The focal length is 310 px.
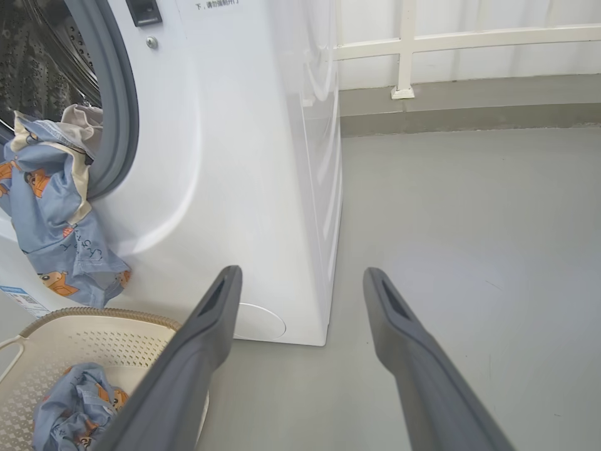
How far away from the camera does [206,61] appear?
211 millimetres

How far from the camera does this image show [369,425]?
40.6 cm

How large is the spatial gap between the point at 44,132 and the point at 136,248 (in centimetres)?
15.7

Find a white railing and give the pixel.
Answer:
[455,37]

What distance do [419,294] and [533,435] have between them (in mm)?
237

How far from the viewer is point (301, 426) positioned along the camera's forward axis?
1.364 feet

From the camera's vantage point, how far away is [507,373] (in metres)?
0.429

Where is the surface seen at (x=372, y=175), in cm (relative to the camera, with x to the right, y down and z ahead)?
(19.3, -13.2, 82.6)

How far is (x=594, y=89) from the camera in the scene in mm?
866

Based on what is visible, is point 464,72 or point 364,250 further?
point 464,72

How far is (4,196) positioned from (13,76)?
0.220m

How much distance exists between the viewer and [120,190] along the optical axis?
33.4cm

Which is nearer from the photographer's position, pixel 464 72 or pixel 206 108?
pixel 206 108

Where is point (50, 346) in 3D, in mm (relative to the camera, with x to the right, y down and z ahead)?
(-381, 184, 445)

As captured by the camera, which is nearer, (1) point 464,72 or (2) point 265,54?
(2) point 265,54

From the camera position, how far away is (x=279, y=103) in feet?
0.742

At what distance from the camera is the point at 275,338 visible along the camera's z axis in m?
0.480

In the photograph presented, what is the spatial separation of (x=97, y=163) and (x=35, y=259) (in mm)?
142
